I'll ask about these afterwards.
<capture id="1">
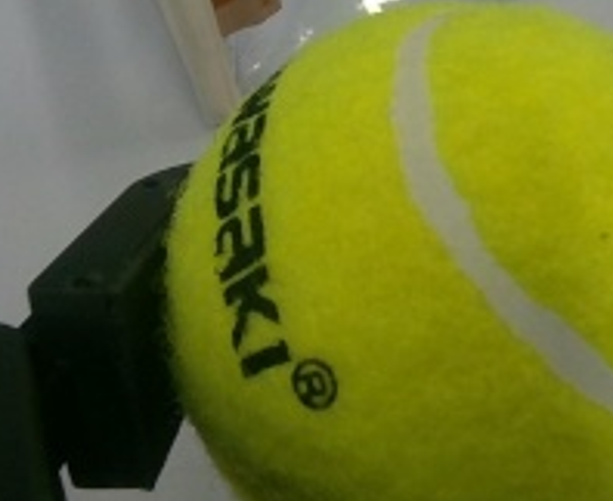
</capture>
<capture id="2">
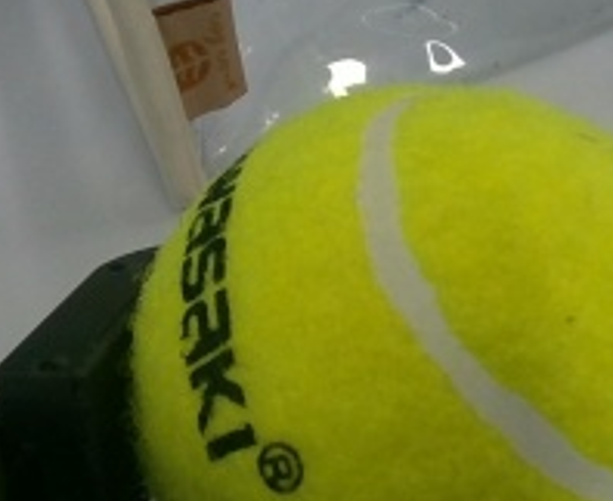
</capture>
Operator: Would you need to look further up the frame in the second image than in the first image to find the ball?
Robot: No
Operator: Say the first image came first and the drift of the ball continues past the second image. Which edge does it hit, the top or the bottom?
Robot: The bottom
